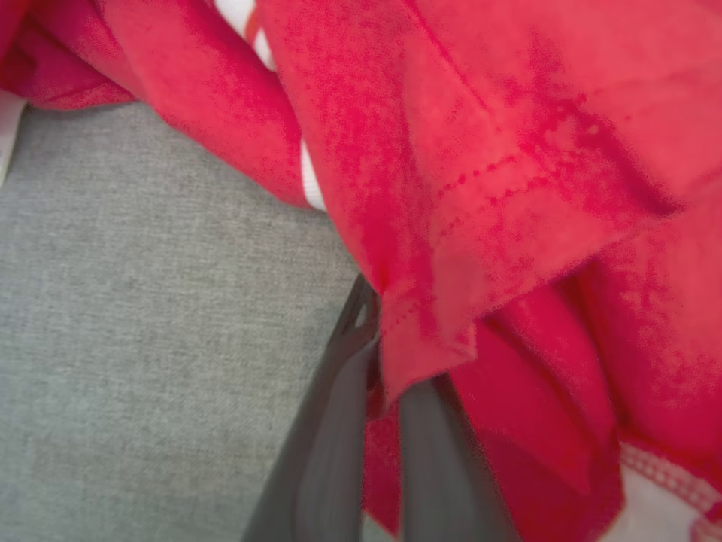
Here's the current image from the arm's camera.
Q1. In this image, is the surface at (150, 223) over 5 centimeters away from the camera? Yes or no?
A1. yes

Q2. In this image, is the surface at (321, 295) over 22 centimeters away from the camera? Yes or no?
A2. no

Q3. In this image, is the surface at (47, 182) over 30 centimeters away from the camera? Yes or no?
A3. no

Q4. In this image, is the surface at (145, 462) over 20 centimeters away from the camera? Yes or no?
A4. no

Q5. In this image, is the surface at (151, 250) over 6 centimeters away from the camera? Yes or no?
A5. yes

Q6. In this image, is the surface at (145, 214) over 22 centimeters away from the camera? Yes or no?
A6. no

